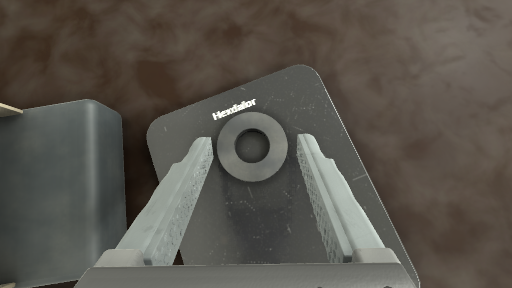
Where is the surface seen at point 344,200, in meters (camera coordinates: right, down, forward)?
(0.036, 0.023, 0.096)

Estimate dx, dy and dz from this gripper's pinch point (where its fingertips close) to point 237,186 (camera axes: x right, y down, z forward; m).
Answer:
(-0.015, 0.035, 0.030)

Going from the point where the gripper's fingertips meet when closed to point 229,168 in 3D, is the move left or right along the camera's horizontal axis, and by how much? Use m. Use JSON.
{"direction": "left", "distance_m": 0.021}

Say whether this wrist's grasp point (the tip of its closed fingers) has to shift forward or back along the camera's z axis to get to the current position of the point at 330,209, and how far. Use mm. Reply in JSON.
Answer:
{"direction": "back", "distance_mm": 76}

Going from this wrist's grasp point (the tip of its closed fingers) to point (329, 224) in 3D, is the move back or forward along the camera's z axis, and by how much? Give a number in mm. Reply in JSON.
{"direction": "back", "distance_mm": 80}

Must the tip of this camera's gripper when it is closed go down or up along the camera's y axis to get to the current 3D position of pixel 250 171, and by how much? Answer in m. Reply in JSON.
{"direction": "down", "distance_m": 0.021}

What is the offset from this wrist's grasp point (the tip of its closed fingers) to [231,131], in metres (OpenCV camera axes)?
(-0.020, -0.012, 0.031)

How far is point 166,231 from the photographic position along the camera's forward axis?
8.7 centimetres

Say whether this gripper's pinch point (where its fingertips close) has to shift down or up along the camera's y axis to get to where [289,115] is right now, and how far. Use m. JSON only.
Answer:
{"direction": "up", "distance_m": 0.027}

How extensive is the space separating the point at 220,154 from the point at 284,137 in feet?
0.183

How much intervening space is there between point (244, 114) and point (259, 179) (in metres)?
0.057

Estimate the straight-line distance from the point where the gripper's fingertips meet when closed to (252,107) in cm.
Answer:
5.6

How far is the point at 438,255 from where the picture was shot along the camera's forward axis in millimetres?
198

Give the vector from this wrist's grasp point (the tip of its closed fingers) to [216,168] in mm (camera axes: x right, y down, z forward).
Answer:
(-33, 20, 34)

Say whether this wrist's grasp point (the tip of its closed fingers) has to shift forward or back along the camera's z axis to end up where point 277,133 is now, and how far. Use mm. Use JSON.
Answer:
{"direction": "forward", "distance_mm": 30}

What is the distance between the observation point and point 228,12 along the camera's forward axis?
253 millimetres

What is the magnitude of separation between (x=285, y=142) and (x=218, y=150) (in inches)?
2.24

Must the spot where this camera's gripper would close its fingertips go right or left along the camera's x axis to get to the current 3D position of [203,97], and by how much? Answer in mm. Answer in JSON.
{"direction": "left", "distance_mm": 52}

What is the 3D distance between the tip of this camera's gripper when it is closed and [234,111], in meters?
0.056

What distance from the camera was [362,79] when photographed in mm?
232
